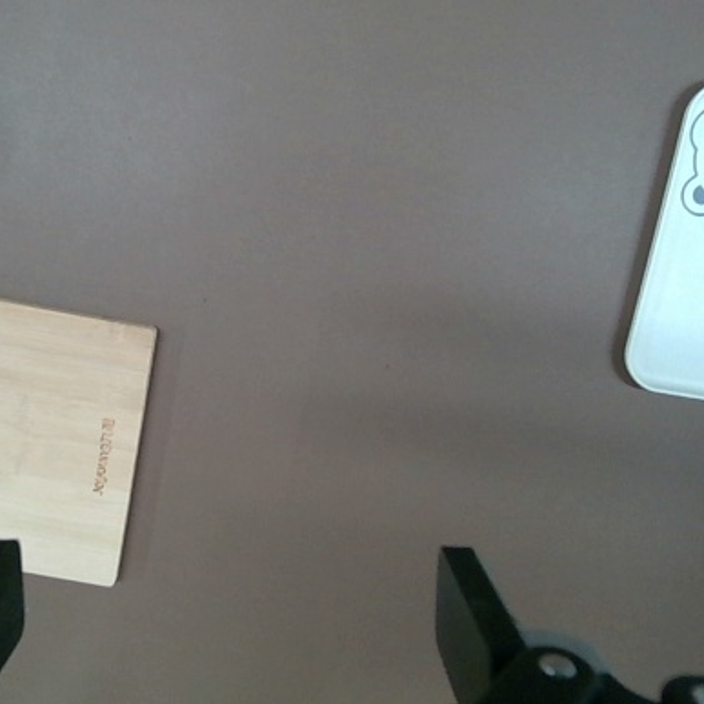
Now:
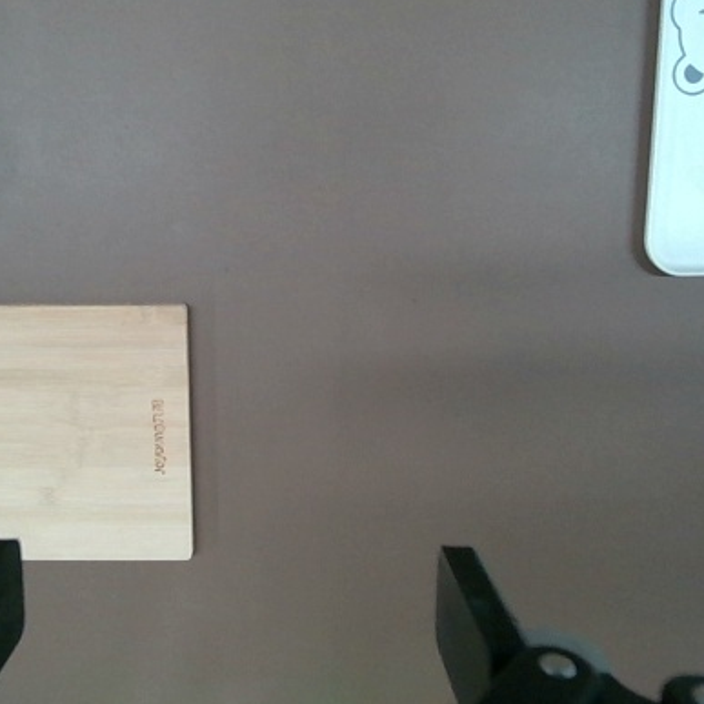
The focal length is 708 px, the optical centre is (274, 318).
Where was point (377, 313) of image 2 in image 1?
[347, 373]
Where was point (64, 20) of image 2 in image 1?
[87, 20]
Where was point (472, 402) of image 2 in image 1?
[426, 479]
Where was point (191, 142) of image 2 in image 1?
[193, 167]
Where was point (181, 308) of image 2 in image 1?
[150, 331]
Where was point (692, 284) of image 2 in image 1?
[663, 401]
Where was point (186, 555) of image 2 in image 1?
[109, 581]
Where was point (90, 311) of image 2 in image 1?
[56, 318]
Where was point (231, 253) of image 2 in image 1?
[212, 285]
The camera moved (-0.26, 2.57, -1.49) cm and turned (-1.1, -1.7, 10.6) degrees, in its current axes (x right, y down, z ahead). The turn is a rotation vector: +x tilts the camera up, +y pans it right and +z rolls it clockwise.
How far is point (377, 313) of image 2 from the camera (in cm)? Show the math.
In image 1: (347, 373)
Lens distortion: small
Corrected for the turn = (347, 373) rotated by (1.1, 1.7, -10.6) degrees = (376, 343)
Parallax in y = 343 - 313 = 30 px
Pixels from centre = 343 - 318 = 25 px
Depth = (focal length * move down - pixels from centre * move ahead) / parallax = (708 * 2.57 - 25 * (-1.49)) / 30 = (1819.56 - (-37.25)) / 30 = 1856.81 / 30 = 61.9 cm
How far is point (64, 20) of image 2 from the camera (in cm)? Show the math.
In image 1: (87, 20)
Lens distortion: small
Corrected for the turn = (87, 20) rotated by (1.1, 1.7, -10.6) degrees = (55, 44)
Parallax in y = 44 - 20 = 24 px
Pixels from centre = 44 - 318 = -274 px
Depth = (focal length * move down - pixels from centre * move ahead) / parallax = (708 * 2.57 - (-274) * (-1.49)) / 24 = (1819.56 - 408.26) / 24 = 1411.3 / 24 = 58.8 cm
